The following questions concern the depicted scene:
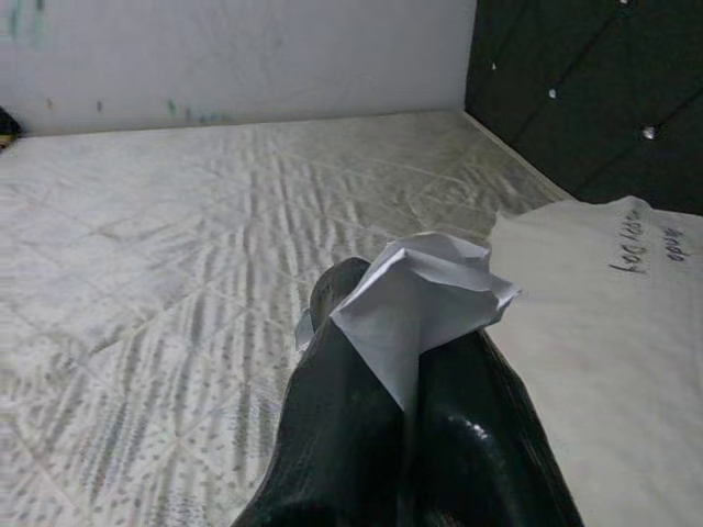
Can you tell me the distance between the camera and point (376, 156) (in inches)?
41.23

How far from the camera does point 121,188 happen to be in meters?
0.932

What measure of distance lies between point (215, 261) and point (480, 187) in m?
0.545

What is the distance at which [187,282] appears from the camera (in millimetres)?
680

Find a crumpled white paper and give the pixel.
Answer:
(423,303)

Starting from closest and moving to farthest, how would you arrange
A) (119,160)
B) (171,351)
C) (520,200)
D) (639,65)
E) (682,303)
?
(682,303), (171,351), (639,65), (520,200), (119,160)

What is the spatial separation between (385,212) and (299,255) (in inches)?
7.87

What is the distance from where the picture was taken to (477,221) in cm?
82.3

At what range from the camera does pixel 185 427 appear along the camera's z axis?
482 mm

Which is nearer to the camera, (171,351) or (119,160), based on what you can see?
(171,351)

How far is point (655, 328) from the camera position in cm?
37.5

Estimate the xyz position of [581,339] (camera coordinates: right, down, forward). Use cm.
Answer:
(19.6, 7.0, 38.3)

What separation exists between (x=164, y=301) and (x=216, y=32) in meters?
0.789

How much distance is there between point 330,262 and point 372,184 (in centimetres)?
27.8

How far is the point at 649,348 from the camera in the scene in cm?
36.0

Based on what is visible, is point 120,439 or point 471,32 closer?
point 120,439

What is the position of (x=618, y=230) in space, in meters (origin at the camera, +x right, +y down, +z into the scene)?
(0.312, -0.033, 0.523)

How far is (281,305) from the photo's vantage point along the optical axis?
638 mm
